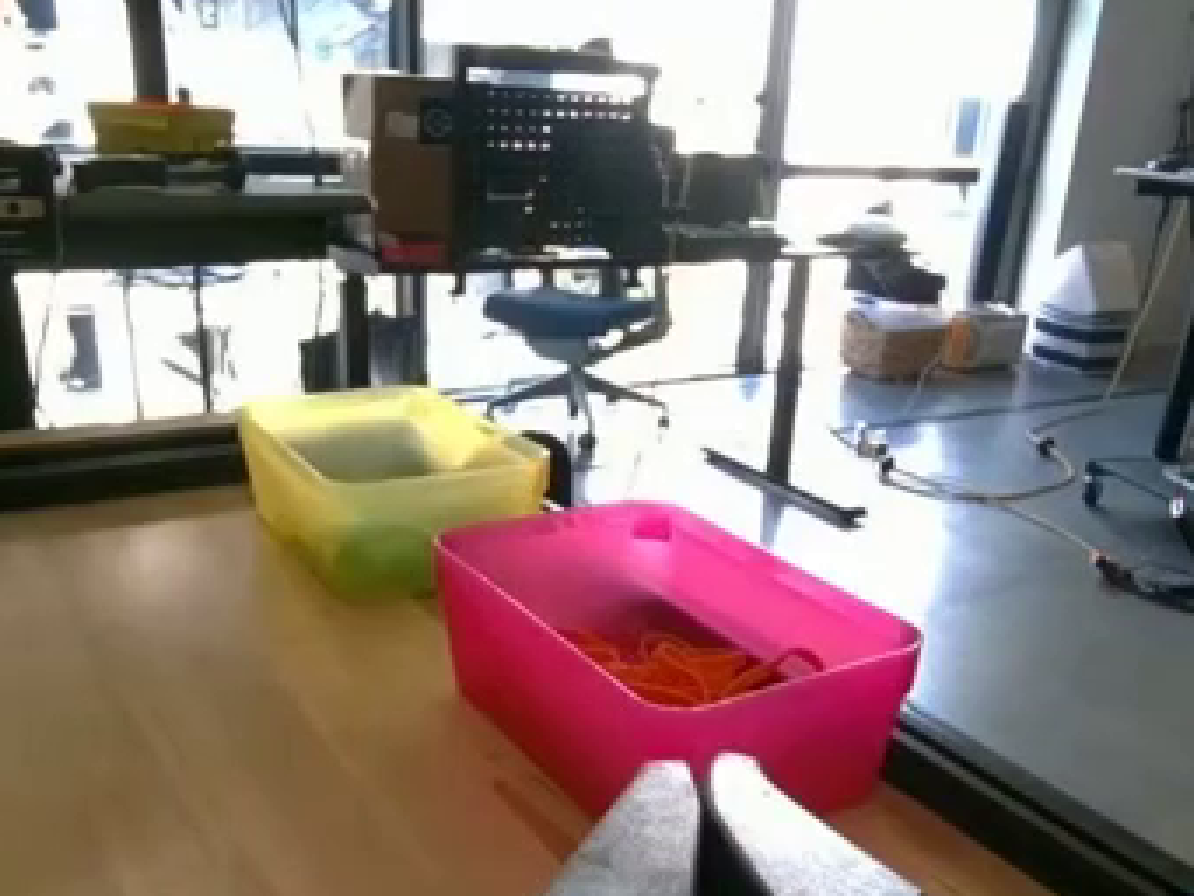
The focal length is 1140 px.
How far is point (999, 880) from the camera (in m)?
0.40
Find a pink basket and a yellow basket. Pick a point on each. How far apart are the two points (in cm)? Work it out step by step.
Pink basket: pixel (621, 572), depth ~ 55.3 cm
Yellow basket: pixel (138, 124), depth ~ 137.6 cm
Offset in the image plane ~ 81.4 cm
Depth offset = 137.6 - 55.3 = 82.3 cm
Total distance = sqrt(offset in the image plane**2 + depth offset**2) = sqrt(81.4**2 + 82.3**2) = 115.8 cm
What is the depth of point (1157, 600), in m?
2.88
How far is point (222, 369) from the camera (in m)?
3.39
